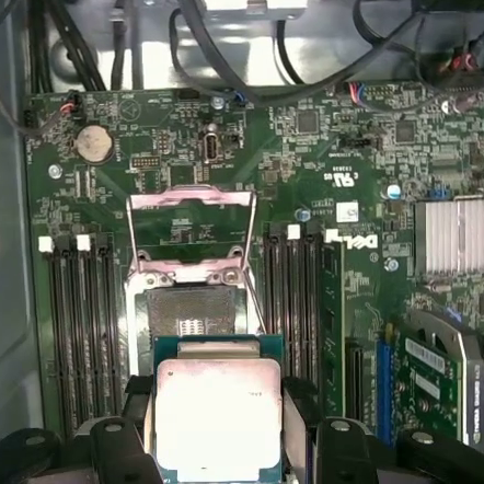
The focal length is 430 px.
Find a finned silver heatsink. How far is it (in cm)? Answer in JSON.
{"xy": [464, 238], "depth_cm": 25.0}
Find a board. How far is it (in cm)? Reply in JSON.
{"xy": [337, 176], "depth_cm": 25.5}
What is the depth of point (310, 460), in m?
0.11
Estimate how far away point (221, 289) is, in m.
0.25
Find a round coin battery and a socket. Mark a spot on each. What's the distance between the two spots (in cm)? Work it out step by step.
Round coin battery: at (92, 142), depth ≈ 24.3 cm
Socket: at (192, 314), depth ≈ 25.4 cm
Offset across the image ≈ 11.3 cm
Depth offset = 25.4 - 24.3 = 1.1 cm
Total distance = sqrt(offset across the image^2 + depth offset^2) = sqrt(11.3^2 + 1.1^2) = 11.4 cm
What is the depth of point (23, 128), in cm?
22.6
